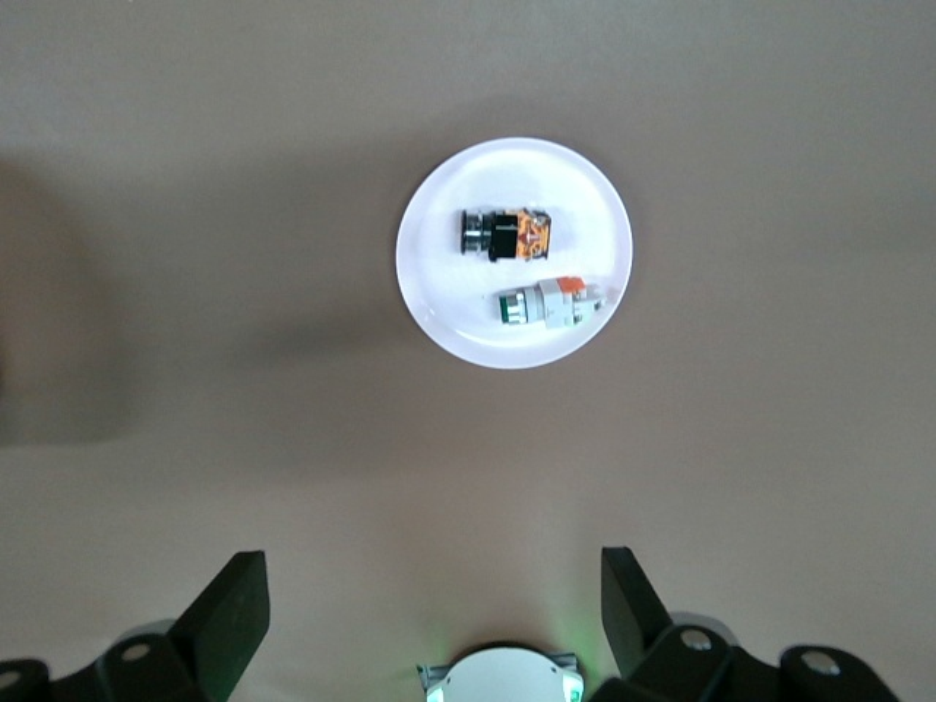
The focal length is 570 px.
> In the camera image, which side of the orange switch is the gripper on: left or right?
left
> If the gripper travels 600 millimetres the way it's pointing, do its fingertips pass the point level with the orange switch?
yes
> Say whether the small white plate @ (439, 293) is more than 40 millimetres off the line the gripper points along.
yes
> Would a straight-line move of 100 millimetres from the gripper's fingertips be too short to reach the green cap @ (544, 304)?
yes
